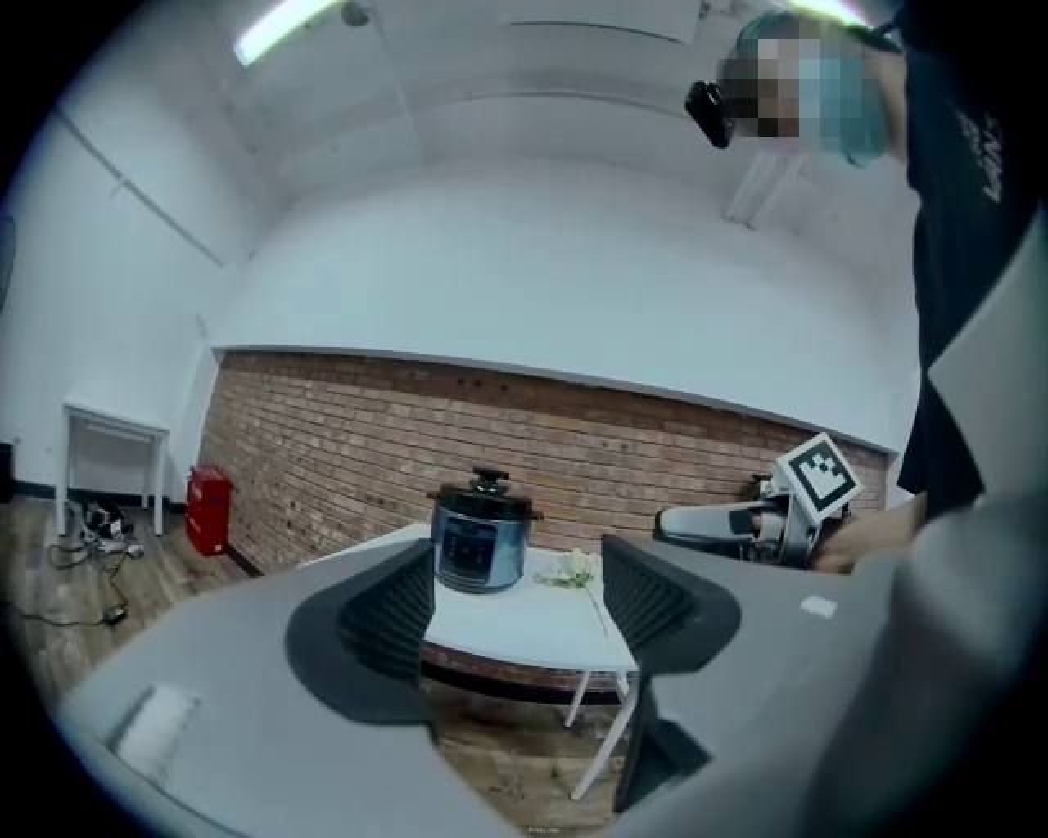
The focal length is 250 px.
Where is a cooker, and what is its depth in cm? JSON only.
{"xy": [482, 524], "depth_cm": 49.0}
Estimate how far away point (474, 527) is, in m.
0.486
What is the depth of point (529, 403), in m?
1.026
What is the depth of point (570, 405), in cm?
101.4
